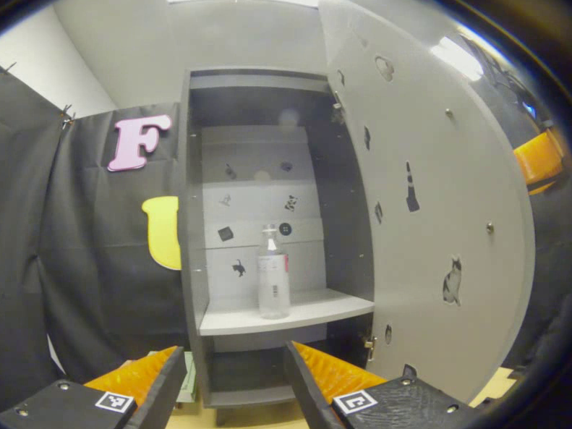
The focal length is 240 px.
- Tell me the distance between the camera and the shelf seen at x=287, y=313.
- Around 0.428 meters.
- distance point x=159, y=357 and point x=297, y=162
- Around 0.780 meters.
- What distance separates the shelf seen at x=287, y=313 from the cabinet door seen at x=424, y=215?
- Around 0.328 meters.
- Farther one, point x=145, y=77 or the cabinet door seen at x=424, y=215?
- Point x=145, y=77.
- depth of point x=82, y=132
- Around 0.779 meters.
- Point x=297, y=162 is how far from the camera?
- Around 0.807 meters.
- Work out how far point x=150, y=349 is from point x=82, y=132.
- Around 1.265 meters.
